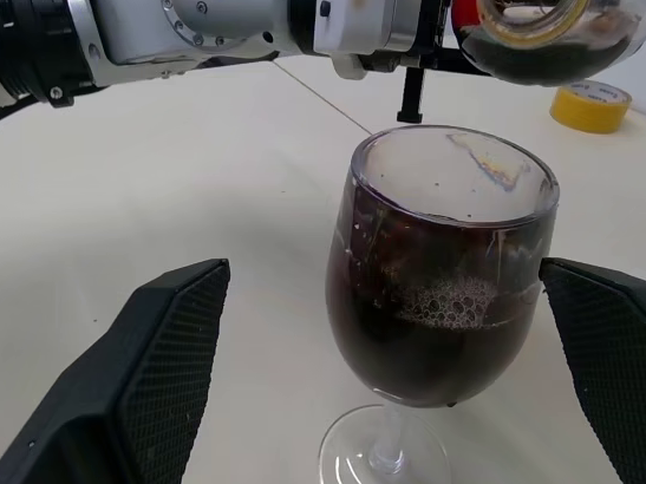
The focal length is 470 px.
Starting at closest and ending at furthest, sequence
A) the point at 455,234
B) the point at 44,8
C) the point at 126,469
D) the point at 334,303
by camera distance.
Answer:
the point at 126,469, the point at 455,234, the point at 334,303, the point at 44,8

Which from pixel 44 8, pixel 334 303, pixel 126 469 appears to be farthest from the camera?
pixel 44 8

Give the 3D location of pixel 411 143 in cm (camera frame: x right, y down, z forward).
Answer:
(2.9, -3.2, 14.8)

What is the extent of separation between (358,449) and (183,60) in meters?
0.226

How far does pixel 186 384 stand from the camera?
0.078 meters

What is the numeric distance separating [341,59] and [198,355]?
0.170m

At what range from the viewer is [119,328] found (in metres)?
0.070

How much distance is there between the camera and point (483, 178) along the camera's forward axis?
147mm

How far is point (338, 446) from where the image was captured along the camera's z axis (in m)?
0.249

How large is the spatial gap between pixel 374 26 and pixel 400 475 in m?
0.213

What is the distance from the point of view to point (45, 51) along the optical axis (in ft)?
0.728

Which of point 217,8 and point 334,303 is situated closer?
point 334,303

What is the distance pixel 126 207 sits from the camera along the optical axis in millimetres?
407

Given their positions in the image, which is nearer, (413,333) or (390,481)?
(413,333)

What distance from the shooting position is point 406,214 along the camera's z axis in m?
0.121

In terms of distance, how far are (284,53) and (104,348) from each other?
0.681 feet

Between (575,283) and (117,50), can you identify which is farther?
(117,50)

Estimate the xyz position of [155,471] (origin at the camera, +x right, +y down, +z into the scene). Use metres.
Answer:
(-0.024, 0.033, 0.067)

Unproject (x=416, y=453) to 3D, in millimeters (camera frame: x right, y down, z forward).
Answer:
(50, 113, 246)

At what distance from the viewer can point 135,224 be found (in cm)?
38.8

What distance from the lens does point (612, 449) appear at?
7.7 centimetres

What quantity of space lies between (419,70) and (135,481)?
8.47 inches
